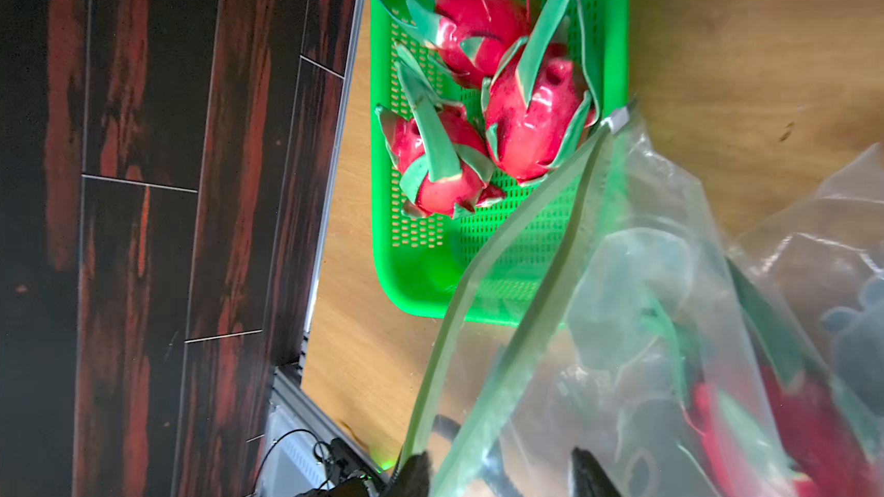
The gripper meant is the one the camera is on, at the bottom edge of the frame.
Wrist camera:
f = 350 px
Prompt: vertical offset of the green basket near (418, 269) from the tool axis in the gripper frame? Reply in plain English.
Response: In the gripper's frame, the vertical correction needed to align with the green basket near (418, 269) is 85 mm down.

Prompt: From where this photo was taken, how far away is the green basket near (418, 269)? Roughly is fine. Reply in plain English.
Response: The z-distance from the camera to the green basket near (418, 269) is 399 mm.

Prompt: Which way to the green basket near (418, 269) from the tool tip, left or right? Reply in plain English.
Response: To bring the tool in line with the green basket near (418, 269), nudge it left.

